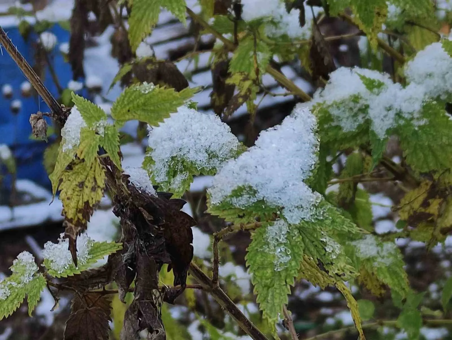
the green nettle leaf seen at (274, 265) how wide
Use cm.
approx. 2.6 cm
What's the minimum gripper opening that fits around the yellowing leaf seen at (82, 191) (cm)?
approx. 2.0 cm
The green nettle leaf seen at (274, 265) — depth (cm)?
approx. 34.7 cm
